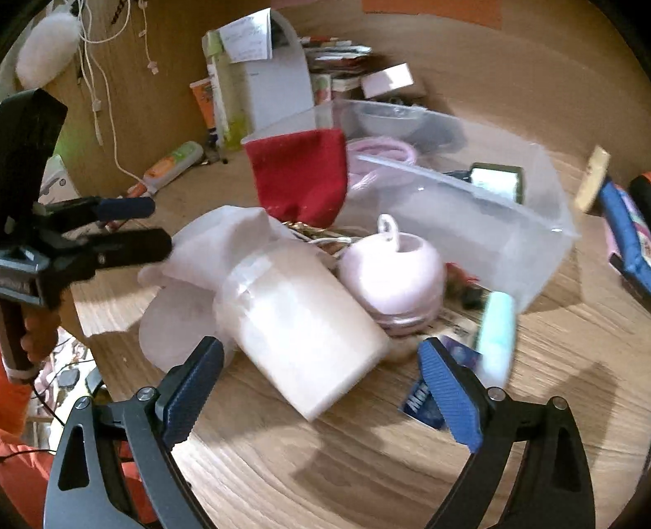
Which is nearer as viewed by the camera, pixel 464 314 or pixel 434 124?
pixel 464 314

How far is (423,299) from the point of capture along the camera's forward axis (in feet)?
0.380

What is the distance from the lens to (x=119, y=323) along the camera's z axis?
16.5cm

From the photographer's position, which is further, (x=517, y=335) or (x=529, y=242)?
(x=517, y=335)

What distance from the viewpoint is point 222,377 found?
0.135 meters

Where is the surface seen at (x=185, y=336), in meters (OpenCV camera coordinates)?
(-0.077, 0.039, 0.122)

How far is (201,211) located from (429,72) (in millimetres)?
372

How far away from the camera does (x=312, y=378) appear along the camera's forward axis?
3.43 inches

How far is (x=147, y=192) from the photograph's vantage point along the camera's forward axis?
0.301 meters

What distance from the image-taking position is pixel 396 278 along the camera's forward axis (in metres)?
0.116

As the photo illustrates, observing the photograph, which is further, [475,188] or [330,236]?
[330,236]

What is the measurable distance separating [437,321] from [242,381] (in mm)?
120

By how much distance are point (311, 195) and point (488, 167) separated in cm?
16.4

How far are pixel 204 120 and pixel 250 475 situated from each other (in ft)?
1.674

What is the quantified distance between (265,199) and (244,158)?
219 mm

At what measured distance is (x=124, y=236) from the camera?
94 mm

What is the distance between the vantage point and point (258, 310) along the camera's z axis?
0.322ft

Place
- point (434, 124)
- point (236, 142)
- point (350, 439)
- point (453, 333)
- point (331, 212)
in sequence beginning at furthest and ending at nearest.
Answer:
point (236, 142) > point (434, 124) > point (331, 212) > point (453, 333) > point (350, 439)

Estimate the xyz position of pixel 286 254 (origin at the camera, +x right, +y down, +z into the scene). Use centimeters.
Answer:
(-1.7, -0.4, 10.8)

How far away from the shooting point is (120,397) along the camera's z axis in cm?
12.0

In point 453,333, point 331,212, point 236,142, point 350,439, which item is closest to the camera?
point 350,439

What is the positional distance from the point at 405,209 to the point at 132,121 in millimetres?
419

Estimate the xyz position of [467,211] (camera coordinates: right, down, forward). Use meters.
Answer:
(0.082, -0.031, 0.128)
